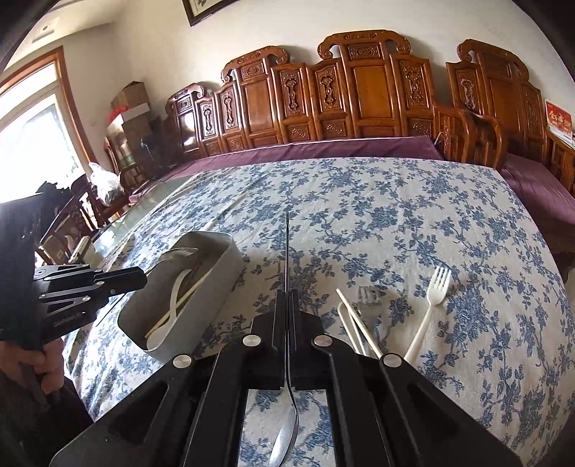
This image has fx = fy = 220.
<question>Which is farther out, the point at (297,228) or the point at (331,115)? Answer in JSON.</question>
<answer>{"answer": "point at (331,115)"}</answer>
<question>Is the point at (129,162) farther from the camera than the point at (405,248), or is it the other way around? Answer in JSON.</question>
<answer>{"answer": "point at (129,162)"}</answer>
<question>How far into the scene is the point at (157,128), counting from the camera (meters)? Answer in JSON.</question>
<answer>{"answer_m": 1.63}</answer>
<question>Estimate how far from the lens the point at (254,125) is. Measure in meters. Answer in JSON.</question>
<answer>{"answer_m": 1.30}</answer>
